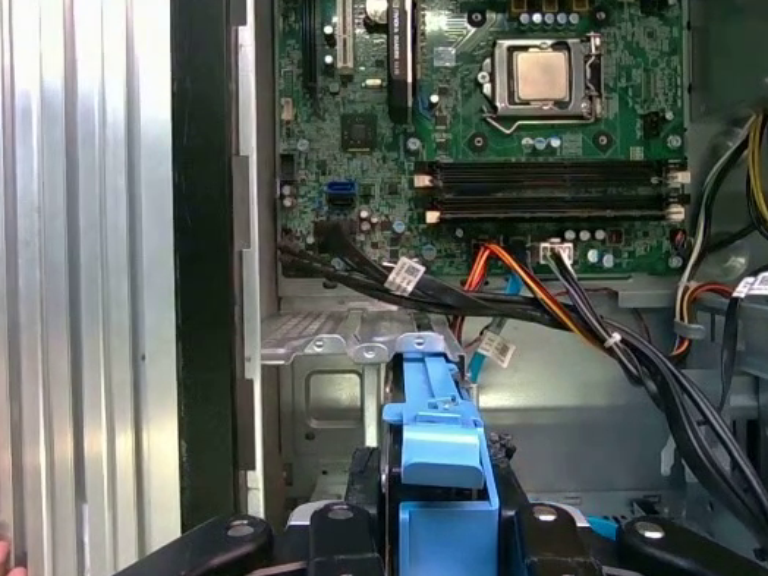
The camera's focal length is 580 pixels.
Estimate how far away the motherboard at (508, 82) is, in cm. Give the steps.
Actual span: about 24.3 cm
Opposite edges: (279, 82), (683, 82)
Span in pixels = 683 - 279 = 404 px
Distance = focal length * actual span / span in pixels = 580 * 24.3 / 404 = 34.9 cm
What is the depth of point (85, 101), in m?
0.362
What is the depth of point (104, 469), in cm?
36.5
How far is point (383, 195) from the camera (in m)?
0.345
